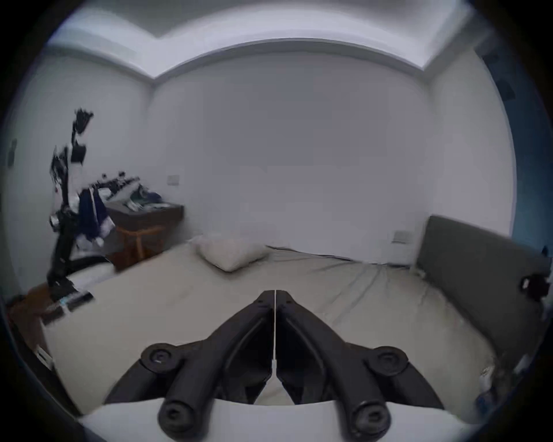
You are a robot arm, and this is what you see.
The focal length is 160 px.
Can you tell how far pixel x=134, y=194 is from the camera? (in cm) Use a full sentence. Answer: The depth of pixel x=134, y=194 is 138.4 cm.
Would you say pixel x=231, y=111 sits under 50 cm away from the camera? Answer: no
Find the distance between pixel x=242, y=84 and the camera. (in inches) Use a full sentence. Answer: Pixel x=242, y=84 lies at roughly 45.1 in from the camera.
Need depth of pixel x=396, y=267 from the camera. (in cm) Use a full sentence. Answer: The distance between the lens and pixel x=396, y=267 is 114.1 cm.
